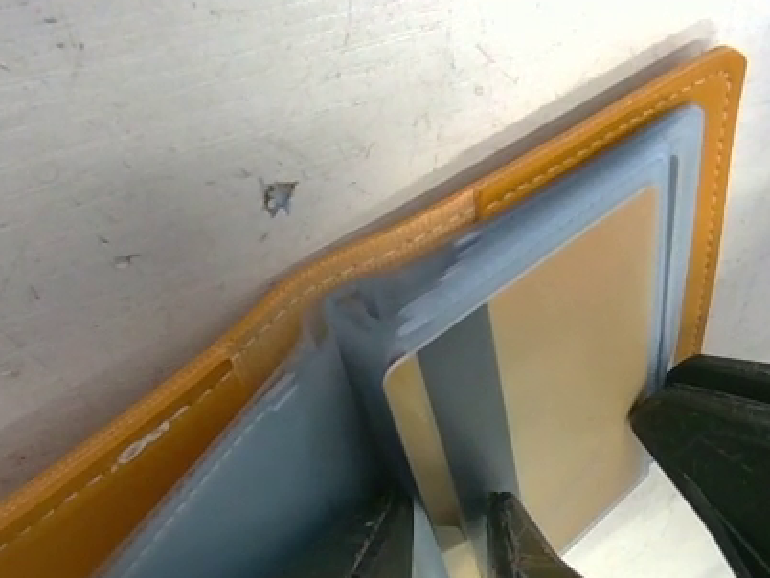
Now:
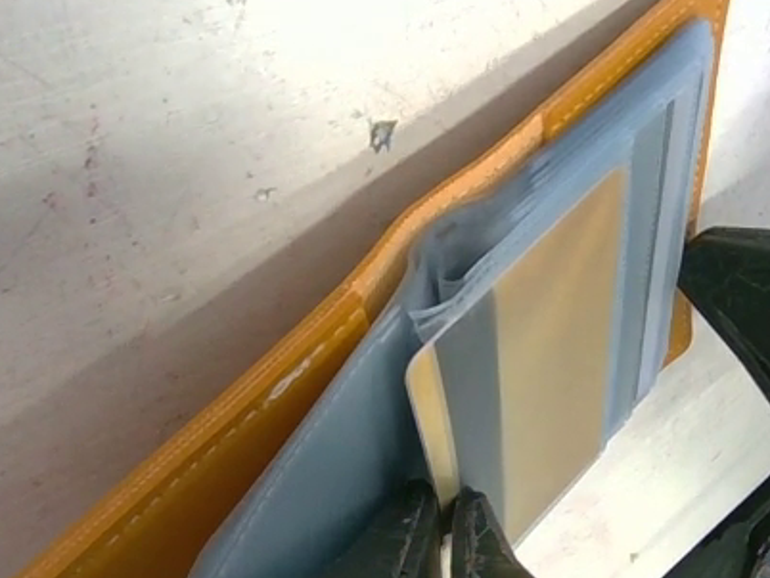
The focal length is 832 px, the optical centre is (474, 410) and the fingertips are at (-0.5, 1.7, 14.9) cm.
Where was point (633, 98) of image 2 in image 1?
[595, 182]
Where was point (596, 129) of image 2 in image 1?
[545, 209]
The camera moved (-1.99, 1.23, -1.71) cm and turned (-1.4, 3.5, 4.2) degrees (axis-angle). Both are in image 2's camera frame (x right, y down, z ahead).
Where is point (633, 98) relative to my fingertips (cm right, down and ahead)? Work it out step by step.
Match in image 1: (595, 182)
Lens distortion: small
Corrected for the turn = (595, 182) rotated by (1.4, -3.5, -4.2) degrees = (526, 155)
Disparity in x = 526 - 633 = -107 px
Pixels from centre = 526 - 474 = 52 px
Depth = (focal length * move right - pixels from centre * move ahead) / disparity = (832 * (-1.99) - 52 * (-1.71)) / (-107) = (-1655.68 - (-88.92)) / (-107) = -1566.76 / (-107) = 14.6 cm
Right of the camera = (x - centre x) * depth / focal length = (633 - 474) * 14.6 / 832 = 2.8 cm
Down from the camera = (y - centre y) * depth / focal length = (98 - 410) * 14.6 / 832 = -5.5 cm
From the fingertips = (right, down, depth) - fingertips = (2.8, -5.5, 14.6) - (-0.5, 1.7, 14.9) = (3.3, -7.2, -0.3) cm
Between the fingers? no
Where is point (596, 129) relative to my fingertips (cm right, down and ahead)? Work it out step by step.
Match in image 1: (545, 209)
Lens distortion: small
Corrected for the turn = (545, 209) rotated by (1.4, -3.5, -4.2) degrees = (479, 185)
Disparity in x = 479 - 596 = -117 px
Pixels from centre = 479 - 474 = 5 px
Depth = (focal length * move right - pixels from centre * move ahead) / disparity = (832 * (-1.99) - 5 * (-1.71)) / (-117) = (-1655.68 - (-8.55)) / (-117) = -1647.13 / (-117) = 14.1 cm
Right of the camera = (x - centre x) * depth / focal length = (596 - 474) * 14.1 / 832 = 2.1 cm
Down from the camera = (y - centre y) * depth / focal length = (129 - 410) * 14.1 / 832 = -4.8 cm
From the fingertips = (right, down, depth) - fingertips = (2.1, -4.8, 14.1) - (-0.5, 1.7, 14.9) = (2.6, -6.5, -0.8) cm
Between the fingers? no
